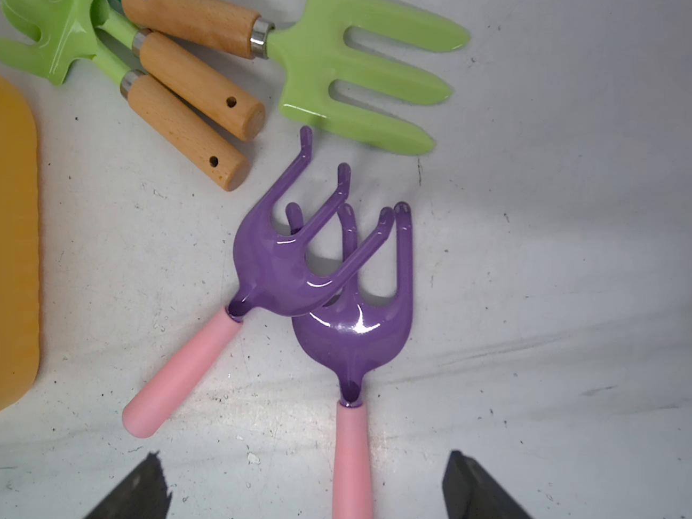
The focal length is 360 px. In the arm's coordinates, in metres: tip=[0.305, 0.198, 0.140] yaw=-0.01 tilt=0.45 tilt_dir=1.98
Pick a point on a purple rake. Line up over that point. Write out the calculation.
Purple rake: pixel (352, 330)
Going straight down, the gripper lands at: (349, 356)
Offset right in the picture ≈ 0.002 m
Offset up in the picture ≈ 0.014 m
Picture right, in the arm's axes = (cos(yaw), sin(yaw)) = (cos(-0.01), sin(-0.01)) = (1.000, -0.010)
Picture up, in the arm's axes = (-sin(yaw), cos(yaw)) = (0.010, 1.000)
Move = offset right × picture right + offset up × picture up = 0.002 × (1.000, -0.010) + 0.014 × (0.010, 1.000) = (0.002, 0.014) m
New position = tip + move = (0.305, 0.198) + (0.002, 0.014) = (0.307, 0.212) m
Length of the move = √(0.002² + 0.014²) = 0.014 m
Lined up before the move (within 0.02 m)? 0.014 < 0.02, so yes
